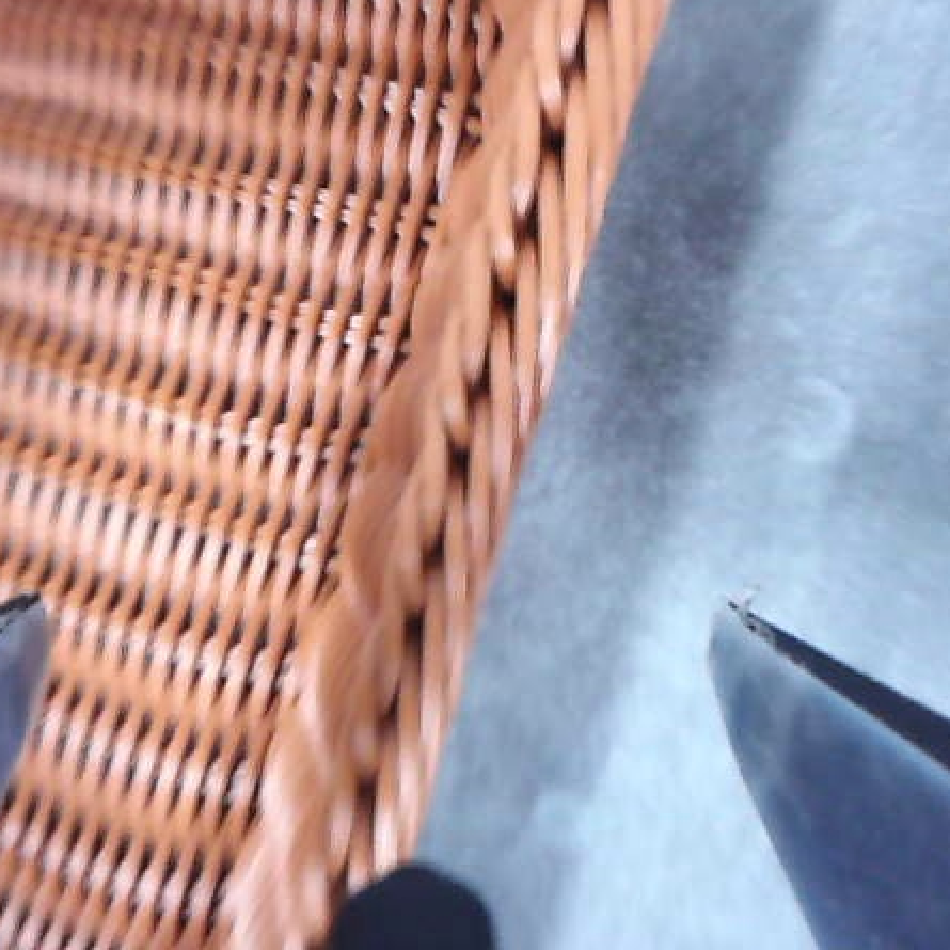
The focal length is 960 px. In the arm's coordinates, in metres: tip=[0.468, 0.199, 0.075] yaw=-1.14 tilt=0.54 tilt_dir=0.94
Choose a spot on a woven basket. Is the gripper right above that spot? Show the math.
Woven basket: at (144, 255)
Where the gripper would land: (400, 620)
Gap right in the image ~ -0.068 m
Gap up in the image ~ 0.068 m
Image right, in the arm's axes = (cos(yaw), sin(yaw)) = (cos(-1.14), sin(-1.14)) = (0.418, -0.909)
Image up, in the arm's axes = (-sin(yaw), cos(yaw)) = (0.909, 0.418)
Move = gap right * image right + gap up * image up = -0.068 * (0.418, -0.909) + 0.068 * (0.909, 0.418) = (0.033, 0.090) m
Target = tip + move = (0.468, 0.199) + (0.033, 0.090) = (0.501, 0.289) m
Distance to move = sqrt(0.033**2 + 0.090**2) = 0.096 m
Lined up (within 0.02 m)? 0.096 >= 0.02, so no
